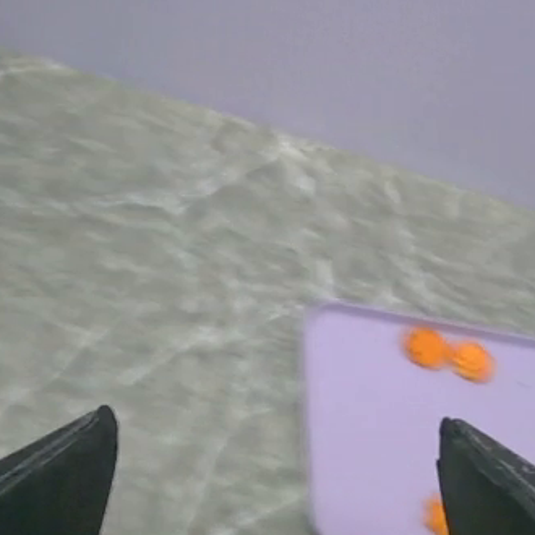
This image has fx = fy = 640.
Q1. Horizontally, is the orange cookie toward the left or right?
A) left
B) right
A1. B

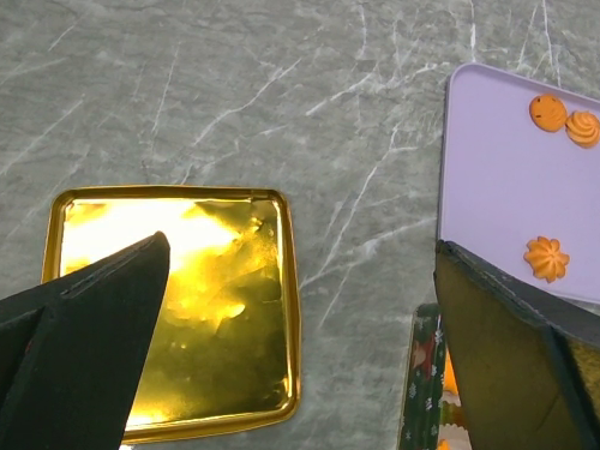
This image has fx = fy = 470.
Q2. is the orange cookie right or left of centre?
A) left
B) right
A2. B

